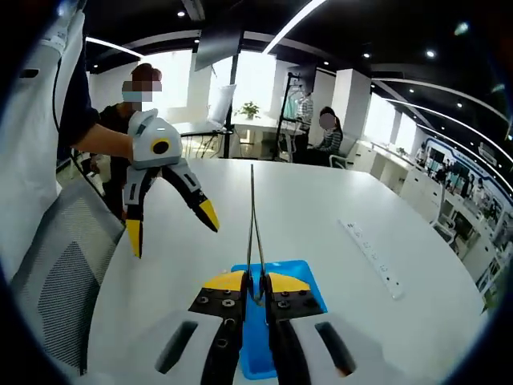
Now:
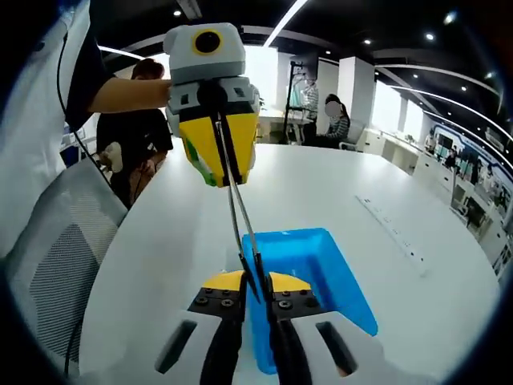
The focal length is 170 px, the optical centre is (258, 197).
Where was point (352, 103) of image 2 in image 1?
[346, 114]
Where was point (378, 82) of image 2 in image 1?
[374, 94]
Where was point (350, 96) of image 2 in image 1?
[345, 108]
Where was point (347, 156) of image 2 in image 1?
[335, 174]
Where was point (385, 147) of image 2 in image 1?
[375, 159]
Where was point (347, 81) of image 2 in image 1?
[343, 93]
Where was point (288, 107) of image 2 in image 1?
[282, 118]
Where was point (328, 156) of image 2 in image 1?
[316, 175]
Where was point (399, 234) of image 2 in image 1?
[377, 259]
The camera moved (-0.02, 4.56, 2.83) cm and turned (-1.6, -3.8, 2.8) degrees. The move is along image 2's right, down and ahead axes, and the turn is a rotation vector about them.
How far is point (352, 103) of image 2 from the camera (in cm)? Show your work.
Match in image 1: (346, 114)
Lens distortion: too large to triangulate
Depth ≈ 302.6 cm
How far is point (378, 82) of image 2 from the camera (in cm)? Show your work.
Match in image 1: (374, 94)
Lens distortion: too large to triangulate
Depth ≈ 286.4 cm
